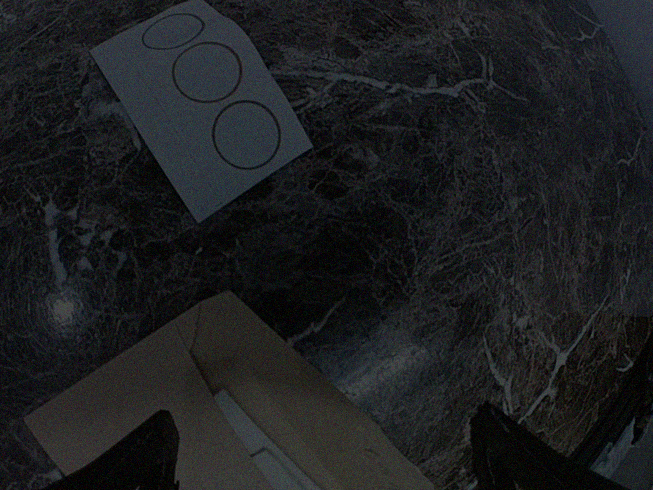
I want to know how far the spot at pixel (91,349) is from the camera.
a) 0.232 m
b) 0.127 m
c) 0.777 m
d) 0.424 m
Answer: b
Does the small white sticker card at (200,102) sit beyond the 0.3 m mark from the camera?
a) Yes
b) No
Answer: b
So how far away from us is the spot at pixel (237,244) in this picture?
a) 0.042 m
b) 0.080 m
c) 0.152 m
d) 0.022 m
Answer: c
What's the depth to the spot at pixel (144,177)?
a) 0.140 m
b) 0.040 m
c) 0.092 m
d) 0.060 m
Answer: a
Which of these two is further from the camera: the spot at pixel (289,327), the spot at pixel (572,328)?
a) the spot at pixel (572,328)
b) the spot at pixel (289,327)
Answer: a
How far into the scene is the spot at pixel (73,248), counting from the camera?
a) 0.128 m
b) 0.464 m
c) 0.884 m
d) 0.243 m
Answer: a
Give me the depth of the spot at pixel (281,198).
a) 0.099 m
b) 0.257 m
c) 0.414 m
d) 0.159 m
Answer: d
